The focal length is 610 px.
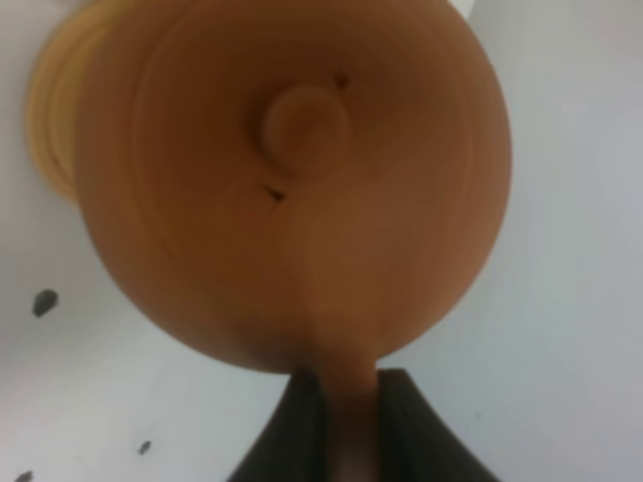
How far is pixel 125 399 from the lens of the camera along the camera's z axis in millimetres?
277

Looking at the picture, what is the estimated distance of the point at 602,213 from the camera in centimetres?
43.0

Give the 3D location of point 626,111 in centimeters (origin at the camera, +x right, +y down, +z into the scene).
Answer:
(20.4, -8.8, 41.6)

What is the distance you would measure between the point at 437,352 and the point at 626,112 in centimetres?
21.6

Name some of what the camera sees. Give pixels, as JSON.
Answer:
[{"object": "knobbed lid", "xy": [303, 119]}, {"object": "small round reddish-brown clay teapot", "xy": [292, 192]}]

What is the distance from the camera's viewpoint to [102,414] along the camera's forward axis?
26.7 cm

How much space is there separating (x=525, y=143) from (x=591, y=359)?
6.42 inches

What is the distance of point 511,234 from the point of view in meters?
0.448

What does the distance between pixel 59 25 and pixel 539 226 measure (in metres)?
0.354

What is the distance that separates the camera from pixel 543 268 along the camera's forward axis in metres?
0.443

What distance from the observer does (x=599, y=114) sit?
422mm

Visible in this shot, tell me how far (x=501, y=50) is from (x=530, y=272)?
6.41 inches

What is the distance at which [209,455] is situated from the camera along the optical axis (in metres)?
0.358

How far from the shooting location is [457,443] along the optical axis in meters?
0.087

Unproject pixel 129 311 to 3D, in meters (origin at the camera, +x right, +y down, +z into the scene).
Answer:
(-0.084, 0.030, 0.264)

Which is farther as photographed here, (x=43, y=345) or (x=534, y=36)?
(x=534, y=36)

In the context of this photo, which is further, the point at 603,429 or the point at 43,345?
the point at 603,429
